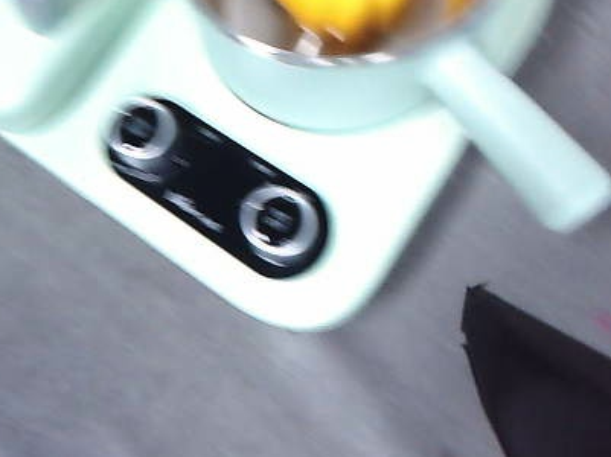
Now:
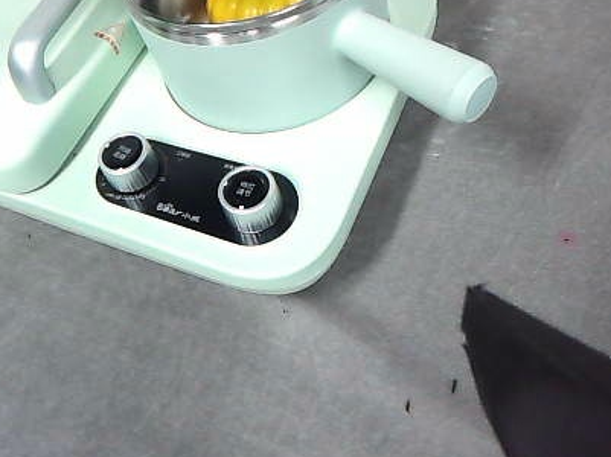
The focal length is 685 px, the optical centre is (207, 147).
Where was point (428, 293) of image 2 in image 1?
[444, 344]
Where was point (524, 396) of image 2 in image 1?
on the gripper
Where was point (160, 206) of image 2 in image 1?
[175, 197]
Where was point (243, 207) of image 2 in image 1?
[273, 244]
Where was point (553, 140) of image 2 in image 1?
out of view
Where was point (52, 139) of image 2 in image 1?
[60, 87]
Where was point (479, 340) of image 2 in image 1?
on the gripper
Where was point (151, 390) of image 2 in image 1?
[134, 375]
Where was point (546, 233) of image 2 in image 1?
[586, 308]
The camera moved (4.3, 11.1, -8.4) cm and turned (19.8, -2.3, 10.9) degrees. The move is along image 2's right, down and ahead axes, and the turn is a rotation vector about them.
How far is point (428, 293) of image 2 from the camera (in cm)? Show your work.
Same point in image 1: (444, 344)
Lens distortion: small
Without the rotation = (444, 344) rotated by (-19.8, 2.3, -10.9) degrees = (584, 581)
Shift in y = 581 - 293 = 288 px
Pixels from centre = 581 - 147 = 434 px
Depth = (focal length * move down - pixels from centre * move ahead) / shift = (685 * 11.1 - 434 * (-8.4)) / 288 = (7603.5 - (-3645.6)) / 288 = 11249.1 / 288 = 39.1 cm
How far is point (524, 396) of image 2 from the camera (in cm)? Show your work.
Same point in image 1: it moves with the camera, so can't triangulate
Estimated depth: about 10.0 cm
